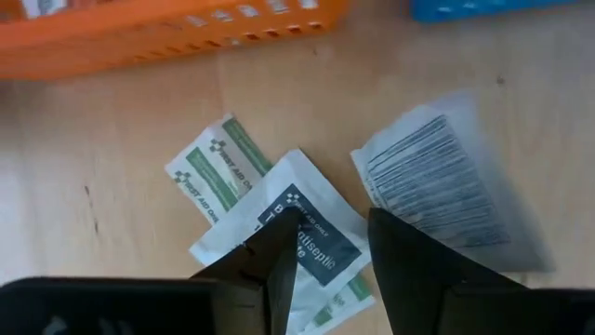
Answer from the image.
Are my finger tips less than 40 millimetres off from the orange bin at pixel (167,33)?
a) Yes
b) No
b
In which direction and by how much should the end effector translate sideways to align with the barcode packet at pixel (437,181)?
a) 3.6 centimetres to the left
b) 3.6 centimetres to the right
b
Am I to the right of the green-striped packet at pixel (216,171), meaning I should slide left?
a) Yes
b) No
a
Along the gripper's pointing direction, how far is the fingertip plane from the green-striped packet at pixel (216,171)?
1.1 centimetres
